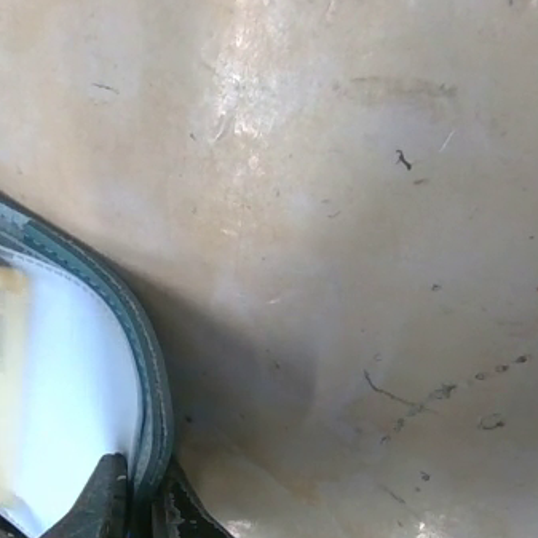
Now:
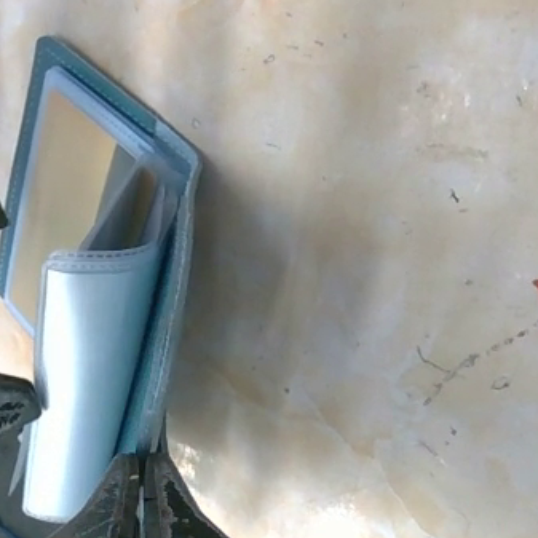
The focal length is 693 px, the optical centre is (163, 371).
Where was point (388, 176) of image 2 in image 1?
[293, 130]
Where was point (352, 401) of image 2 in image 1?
[278, 435]
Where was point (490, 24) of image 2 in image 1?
out of view
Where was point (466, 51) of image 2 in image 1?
out of view
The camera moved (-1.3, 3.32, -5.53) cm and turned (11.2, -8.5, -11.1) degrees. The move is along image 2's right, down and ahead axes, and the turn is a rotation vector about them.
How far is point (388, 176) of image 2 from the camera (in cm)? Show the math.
In image 1: (293, 130)
Lens distortion: small
With the camera's turn undone = (293, 130) rotated by (-11.2, 8.5, 11.1) degrees = (426, 305)
Shift in y = 305 - 176 = 129 px
Pixels from centre = 305 - 371 = -66 px
Depth = (focal length · move down - pixels from centre · move ahead) / shift = (693 · 3.32 - (-66) · (-5.53)) / 129 = (2300.76 - 364.98) / 129 = 1935.78 / 129 = 15.0 cm
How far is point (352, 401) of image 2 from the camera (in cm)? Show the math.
In image 1: (278, 435)
Lens distortion: small
With the camera's turn undone = (278, 435) rotated by (-11.2, 8.5, 11.1) degrees = (364, 614)
Shift in y = 614 - 401 = 213 px
Pixels from centre = 614 - 371 = 243 px
Depth = (focal length · move down - pixels from centre · move ahead) / shift = (693 · 3.32 - 243 · (-5.53)) / 213 = (2300.76 - (-1343.79)) / 213 = 3644.55 / 213 = 17.1 cm
